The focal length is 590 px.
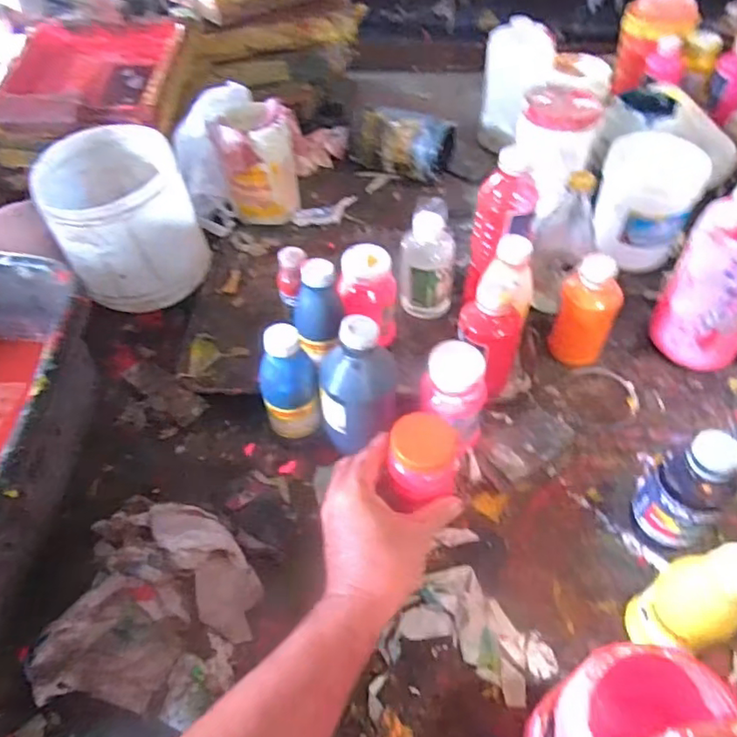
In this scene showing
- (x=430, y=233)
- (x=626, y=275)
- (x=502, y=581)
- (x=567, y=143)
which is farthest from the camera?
(x=626, y=275)

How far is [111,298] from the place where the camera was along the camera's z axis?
2.309ft

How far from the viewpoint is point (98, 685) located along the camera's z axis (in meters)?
0.473

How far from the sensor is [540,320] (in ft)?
2.414

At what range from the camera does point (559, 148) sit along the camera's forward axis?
746 mm

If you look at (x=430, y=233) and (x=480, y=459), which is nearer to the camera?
(x=480, y=459)

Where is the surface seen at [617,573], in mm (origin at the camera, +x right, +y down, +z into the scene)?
(223, 183, 530)

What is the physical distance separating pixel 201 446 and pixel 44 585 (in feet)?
0.613

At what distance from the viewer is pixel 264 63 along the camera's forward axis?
999 mm

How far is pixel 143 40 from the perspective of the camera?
0.896 metres

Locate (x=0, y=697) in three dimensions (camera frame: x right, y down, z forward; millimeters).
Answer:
(-297, 265, 479)

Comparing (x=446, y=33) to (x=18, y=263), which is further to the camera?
(x=446, y=33)

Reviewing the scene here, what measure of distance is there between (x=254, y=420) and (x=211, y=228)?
32.4 cm

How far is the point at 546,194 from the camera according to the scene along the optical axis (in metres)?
0.772

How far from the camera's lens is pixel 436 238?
67.0 centimetres

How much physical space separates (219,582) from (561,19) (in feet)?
5.796

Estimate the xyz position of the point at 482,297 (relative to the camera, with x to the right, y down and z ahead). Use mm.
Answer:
(112, -70, 585)

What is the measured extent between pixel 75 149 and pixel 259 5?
0.384 meters

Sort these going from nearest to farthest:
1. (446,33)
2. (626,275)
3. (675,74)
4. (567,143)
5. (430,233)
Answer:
(430,233)
(567,143)
(626,275)
(675,74)
(446,33)

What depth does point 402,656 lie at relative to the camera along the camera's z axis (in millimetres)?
489

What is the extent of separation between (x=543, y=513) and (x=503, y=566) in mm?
67

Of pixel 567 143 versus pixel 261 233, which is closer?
pixel 567 143

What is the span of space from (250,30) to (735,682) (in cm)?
105.9
